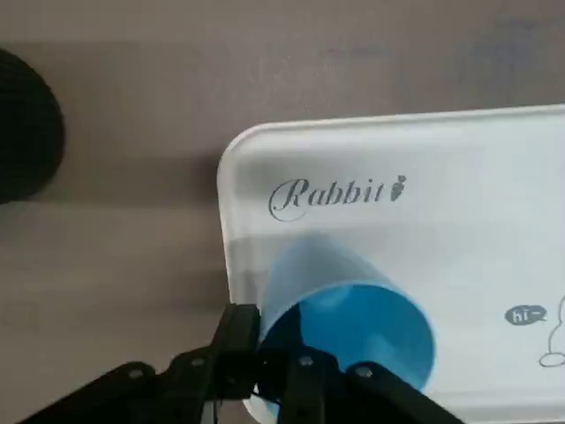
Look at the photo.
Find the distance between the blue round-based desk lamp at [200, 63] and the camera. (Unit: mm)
No blue round-based desk lamp visible

What distance separates the white tray at [468, 195] from the camera? (Unit: mm)
216 millimeters

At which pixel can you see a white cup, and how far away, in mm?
Can't see any white cup

